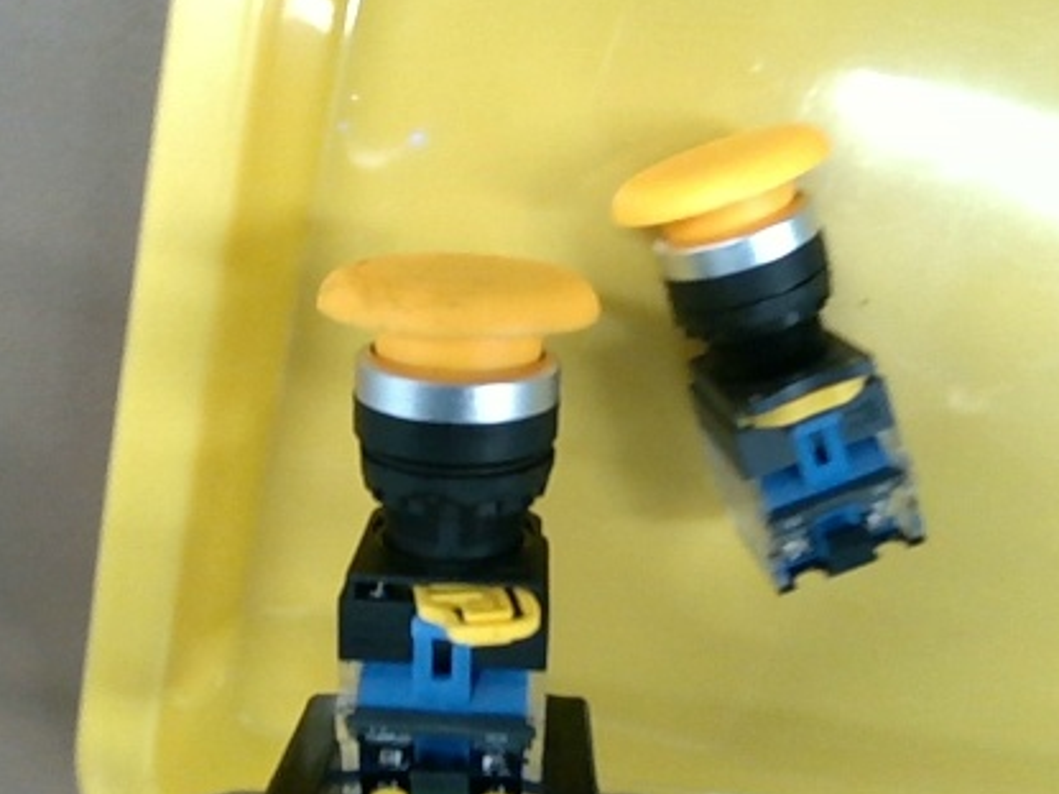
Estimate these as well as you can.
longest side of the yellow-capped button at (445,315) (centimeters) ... 3.6
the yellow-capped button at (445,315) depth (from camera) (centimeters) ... 13.0
